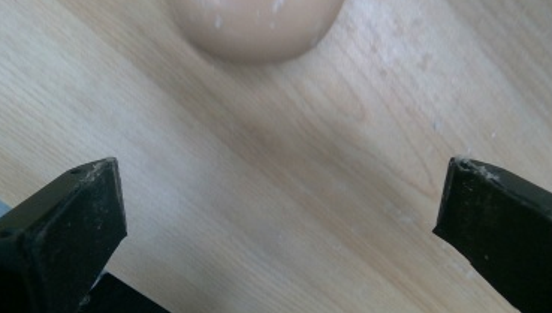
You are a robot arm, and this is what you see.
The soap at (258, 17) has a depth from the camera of 9.1 cm.
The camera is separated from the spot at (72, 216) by 6.5 cm.
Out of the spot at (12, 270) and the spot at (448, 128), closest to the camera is the spot at (12, 270).
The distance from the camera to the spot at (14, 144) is 12.2 cm.
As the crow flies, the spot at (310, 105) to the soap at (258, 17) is 4.4 cm.
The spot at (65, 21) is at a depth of 11.0 cm.
